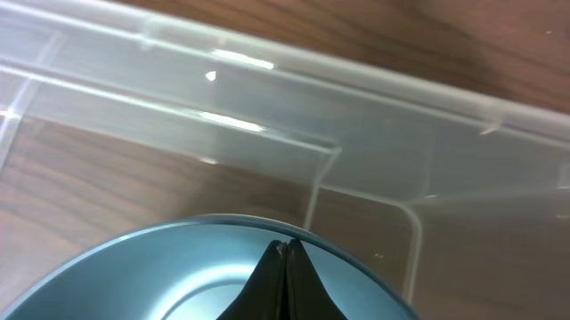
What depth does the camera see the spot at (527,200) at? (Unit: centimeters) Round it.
20 centimeters
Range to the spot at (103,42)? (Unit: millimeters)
205 millimeters
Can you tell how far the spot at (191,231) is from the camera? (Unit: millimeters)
119 millimeters
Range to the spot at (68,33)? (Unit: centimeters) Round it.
21 centimeters
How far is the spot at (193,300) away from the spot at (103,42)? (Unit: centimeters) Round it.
19 centimeters
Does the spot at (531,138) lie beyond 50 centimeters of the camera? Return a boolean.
false
